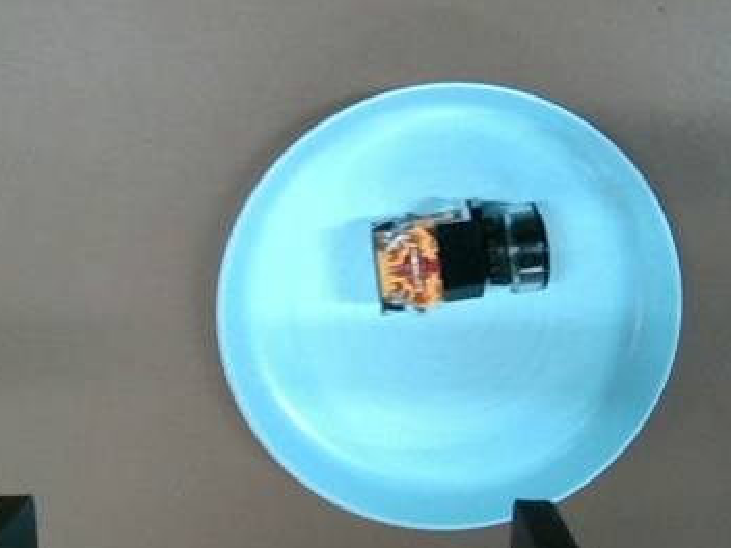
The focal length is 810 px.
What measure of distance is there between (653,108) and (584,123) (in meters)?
0.040

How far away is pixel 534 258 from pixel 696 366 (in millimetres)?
103

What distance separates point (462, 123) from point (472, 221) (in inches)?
1.65

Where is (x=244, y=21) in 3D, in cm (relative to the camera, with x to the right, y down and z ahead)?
(-4.9, -10.1, 31.6)

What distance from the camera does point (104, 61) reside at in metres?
0.317

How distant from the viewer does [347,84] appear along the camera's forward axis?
1.062ft

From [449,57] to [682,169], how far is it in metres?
0.108

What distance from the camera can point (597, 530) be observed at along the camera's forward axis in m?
0.373

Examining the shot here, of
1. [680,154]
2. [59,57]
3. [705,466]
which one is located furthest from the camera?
[705,466]

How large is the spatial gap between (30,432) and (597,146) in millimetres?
269

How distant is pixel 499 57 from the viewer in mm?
324

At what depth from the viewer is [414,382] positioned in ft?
1.139

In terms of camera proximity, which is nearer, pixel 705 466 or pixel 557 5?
pixel 557 5

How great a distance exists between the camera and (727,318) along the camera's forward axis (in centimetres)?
35.3

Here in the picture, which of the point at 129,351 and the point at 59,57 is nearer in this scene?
the point at 59,57

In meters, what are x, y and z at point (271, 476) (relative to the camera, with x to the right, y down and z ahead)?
(-0.042, 0.090, 0.360)

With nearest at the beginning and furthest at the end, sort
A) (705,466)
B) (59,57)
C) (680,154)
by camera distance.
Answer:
(59,57), (680,154), (705,466)

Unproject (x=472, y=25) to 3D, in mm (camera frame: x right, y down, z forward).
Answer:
(43, -100, 321)

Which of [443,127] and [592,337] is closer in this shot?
[443,127]

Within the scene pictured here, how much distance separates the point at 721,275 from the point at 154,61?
253mm

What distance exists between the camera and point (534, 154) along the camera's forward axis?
32.4 centimetres

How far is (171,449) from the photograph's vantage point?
1.165 feet

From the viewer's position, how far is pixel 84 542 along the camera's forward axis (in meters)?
0.363
